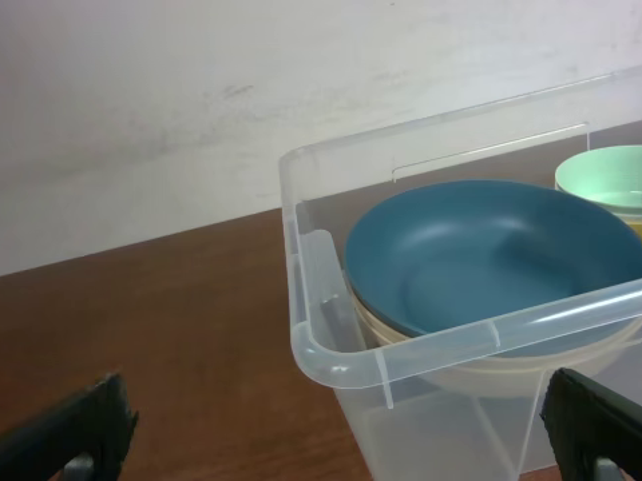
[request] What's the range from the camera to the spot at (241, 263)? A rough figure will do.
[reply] 51cm
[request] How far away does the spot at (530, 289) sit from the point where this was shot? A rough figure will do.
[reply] 32cm
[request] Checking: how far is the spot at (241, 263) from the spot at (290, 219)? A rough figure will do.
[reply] 26cm
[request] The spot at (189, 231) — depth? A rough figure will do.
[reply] 63cm
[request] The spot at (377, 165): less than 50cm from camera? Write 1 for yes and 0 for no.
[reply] 1
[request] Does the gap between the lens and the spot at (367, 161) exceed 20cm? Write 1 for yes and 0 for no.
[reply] 1
